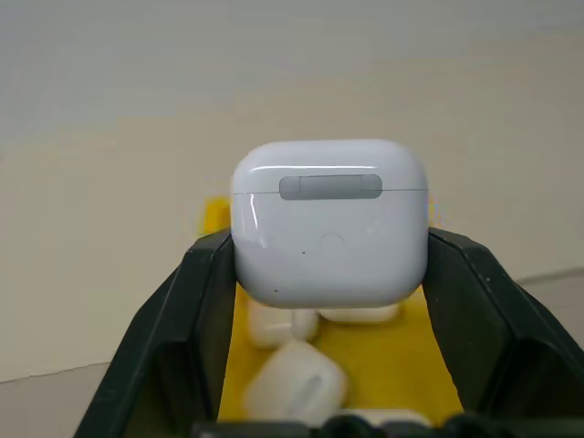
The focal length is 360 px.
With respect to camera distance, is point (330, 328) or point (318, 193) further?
point (330, 328)

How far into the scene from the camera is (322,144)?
9.2cm

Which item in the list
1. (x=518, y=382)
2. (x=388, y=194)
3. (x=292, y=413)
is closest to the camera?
(x=518, y=382)

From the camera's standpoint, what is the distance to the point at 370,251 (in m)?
0.085

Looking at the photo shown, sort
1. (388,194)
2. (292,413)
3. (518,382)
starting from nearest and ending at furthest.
1. (518,382)
2. (388,194)
3. (292,413)

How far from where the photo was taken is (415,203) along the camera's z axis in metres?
0.086

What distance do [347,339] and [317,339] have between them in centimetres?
1.8

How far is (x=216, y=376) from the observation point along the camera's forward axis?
70 millimetres

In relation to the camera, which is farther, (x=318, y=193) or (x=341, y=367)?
(x=341, y=367)

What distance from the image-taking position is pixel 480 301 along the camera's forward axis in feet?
0.216

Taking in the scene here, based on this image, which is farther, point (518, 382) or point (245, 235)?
point (245, 235)

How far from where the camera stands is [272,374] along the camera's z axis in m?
0.192

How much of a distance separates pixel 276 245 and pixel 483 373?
0.050 m

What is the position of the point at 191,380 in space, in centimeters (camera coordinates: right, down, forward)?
(-1.8, 2.8, 6.3)

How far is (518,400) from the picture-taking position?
0.208ft

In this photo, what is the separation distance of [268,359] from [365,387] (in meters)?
0.056

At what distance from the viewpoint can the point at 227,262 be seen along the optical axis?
86mm

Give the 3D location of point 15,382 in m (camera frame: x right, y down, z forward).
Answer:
(-0.186, 0.109, 0.238)

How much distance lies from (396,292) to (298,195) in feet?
0.107

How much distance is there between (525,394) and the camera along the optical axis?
62mm

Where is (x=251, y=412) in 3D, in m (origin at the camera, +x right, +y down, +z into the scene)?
(-0.020, 0.098, 0.181)
